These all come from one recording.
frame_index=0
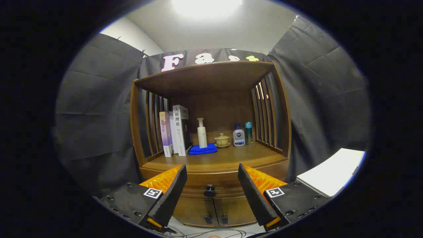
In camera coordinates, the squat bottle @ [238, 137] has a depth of 55.1 centimeters.
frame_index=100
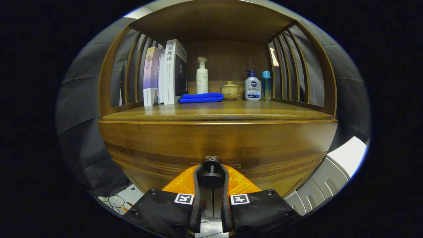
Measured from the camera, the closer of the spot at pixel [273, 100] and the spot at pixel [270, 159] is the spot at pixel [270, 159].
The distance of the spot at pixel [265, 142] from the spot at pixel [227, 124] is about 6.6 centimeters.
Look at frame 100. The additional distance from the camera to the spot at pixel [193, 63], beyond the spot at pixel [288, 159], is 26.9 centimeters.
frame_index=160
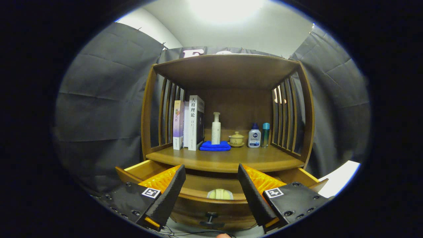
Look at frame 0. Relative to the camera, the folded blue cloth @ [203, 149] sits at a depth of 48.9 centimeters.
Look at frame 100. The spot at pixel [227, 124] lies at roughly 14.2 centimeters from the camera.
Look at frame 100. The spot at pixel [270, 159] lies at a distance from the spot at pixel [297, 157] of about 6.4 centimeters.
